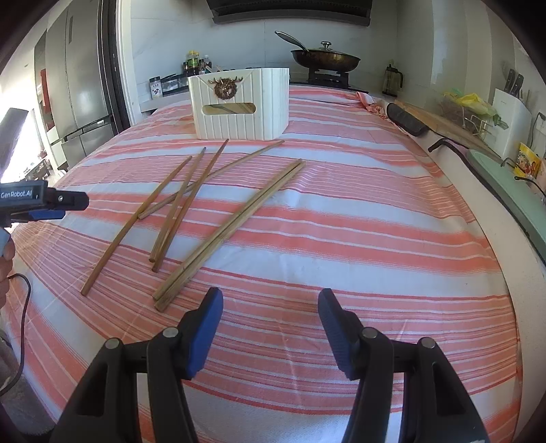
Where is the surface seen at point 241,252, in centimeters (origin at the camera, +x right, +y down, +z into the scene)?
(-2.2, 1.3, 15.9)

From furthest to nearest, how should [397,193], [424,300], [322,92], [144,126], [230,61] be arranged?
[230,61] → [322,92] → [144,126] → [397,193] → [424,300]

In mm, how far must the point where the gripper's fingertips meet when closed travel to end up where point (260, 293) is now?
8

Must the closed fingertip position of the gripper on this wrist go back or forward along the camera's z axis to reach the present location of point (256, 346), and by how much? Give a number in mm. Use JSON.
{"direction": "back", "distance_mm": 21}

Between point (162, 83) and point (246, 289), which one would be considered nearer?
point (246, 289)

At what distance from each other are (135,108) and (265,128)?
839mm

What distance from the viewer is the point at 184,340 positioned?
0.069m

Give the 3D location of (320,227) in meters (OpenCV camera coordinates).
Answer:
(0.044, -0.007, 0.177)

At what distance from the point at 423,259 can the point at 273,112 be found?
28.8 centimetres

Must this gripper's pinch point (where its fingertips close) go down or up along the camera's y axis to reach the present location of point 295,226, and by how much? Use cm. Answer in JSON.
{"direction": "up", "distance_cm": 4.4}

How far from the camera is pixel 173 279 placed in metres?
0.138

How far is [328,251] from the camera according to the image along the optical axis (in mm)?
158

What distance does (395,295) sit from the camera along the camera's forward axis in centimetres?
12.6

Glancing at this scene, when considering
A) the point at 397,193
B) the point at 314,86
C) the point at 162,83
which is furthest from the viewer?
the point at 162,83

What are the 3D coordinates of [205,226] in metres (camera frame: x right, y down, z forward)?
(-0.056, -0.008, 0.180)

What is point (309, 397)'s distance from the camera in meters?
0.085

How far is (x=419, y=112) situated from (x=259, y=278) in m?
0.476

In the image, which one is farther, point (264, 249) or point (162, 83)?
point (162, 83)

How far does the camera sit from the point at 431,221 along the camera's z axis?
0.178 metres

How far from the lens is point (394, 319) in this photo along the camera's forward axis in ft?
0.370

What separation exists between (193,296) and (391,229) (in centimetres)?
17.7

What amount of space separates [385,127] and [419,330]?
19.07 inches

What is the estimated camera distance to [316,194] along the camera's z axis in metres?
0.210

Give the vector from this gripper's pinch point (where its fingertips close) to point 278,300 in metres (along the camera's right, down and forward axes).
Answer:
(0.005, 0.005, 0.001)

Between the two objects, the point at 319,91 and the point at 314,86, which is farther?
the point at 314,86

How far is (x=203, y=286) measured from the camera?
0.449ft

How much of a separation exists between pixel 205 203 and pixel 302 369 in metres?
0.171
